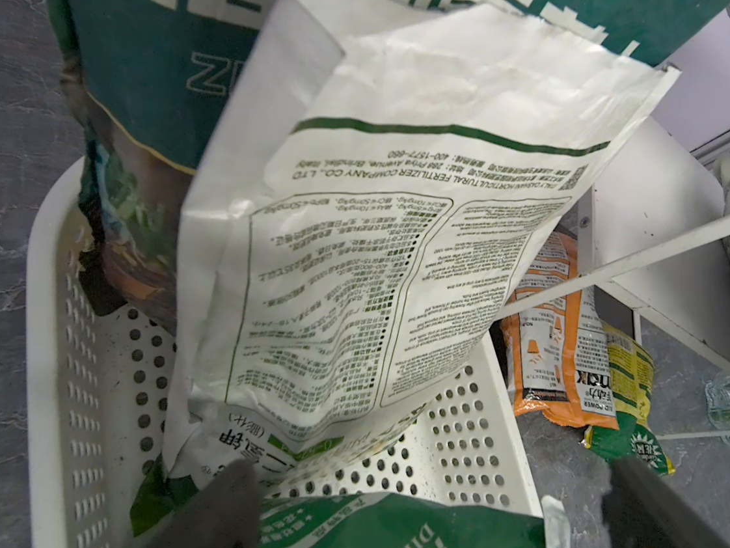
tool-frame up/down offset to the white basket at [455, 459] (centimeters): down by 20
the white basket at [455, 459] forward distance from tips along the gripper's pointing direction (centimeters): 16
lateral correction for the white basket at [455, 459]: right
